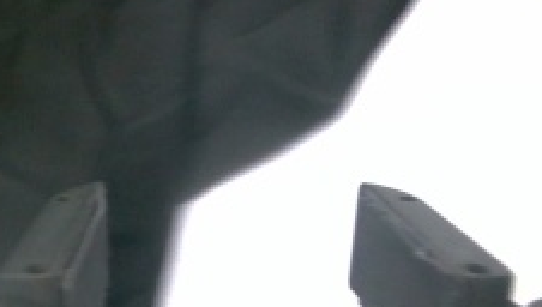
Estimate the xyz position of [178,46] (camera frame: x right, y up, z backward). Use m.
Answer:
(-0.032, 0.037, -0.181)

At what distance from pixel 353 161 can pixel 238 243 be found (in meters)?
0.042

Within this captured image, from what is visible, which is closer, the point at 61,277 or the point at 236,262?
the point at 61,277

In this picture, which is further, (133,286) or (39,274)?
(133,286)

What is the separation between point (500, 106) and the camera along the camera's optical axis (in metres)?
0.168

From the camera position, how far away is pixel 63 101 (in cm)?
17.1

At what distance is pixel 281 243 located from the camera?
0.146 meters

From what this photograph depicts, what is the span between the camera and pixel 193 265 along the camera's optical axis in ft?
0.444

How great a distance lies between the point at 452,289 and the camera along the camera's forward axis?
70 mm

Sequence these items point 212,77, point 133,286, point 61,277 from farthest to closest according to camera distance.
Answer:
point 212,77 → point 133,286 → point 61,277

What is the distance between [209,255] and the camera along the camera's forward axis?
139mm

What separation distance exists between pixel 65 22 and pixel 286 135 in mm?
88

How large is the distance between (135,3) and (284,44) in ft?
0.182

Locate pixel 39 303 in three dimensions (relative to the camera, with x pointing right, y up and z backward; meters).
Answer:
(-0.030, -0.020, -0.063)

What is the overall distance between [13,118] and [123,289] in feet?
0.258

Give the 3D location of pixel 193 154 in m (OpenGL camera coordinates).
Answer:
(-0.025, 0.000, -0.164)

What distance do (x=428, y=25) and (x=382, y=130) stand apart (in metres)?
0.047

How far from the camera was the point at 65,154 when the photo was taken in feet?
0.536

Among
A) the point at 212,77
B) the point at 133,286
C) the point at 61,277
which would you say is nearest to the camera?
the point at 61,277

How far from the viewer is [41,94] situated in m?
0.171

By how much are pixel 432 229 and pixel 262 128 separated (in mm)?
93

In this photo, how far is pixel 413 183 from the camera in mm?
155

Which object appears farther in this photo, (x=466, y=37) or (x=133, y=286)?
(x=466, y=37)
